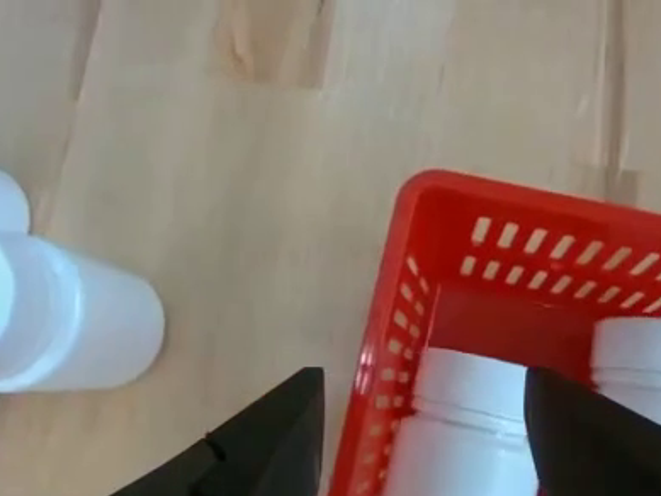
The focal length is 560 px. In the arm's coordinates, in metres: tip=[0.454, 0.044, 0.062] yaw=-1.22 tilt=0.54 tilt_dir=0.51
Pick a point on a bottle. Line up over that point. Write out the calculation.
Bottle: at (456, 478)
Spot straight below the gripper: (437, 396)
Gap right in the image ≈ 0.004 m
Gap up in the image ≈ -0.020 m
Image right, in the arm's axes = (cos(yaw), sin(yaw)) = (cos(-1.22), sin(-1.22)) = (0.344, -0.939)
Image up, in the arm's axes = (-sin(yaw), cos(yaw)) = (0.939, 0.344)
Move = gap right × image right + gap up × image up = 0.004 × (0.344, -0.939) + (-0.020) × (0.939, 0.344) = (-0.017, -0.011) m
Goal = tip + move = (0.454, 0.044) + (-0.017, -0.011) = (0.437, 0.033) m
Distance to move = √((-0.017)² + (-0.011)²) = 0.02025 m
Lined up before moving (within 0.02 m)? 0.02025 ≥ 0.02, so no
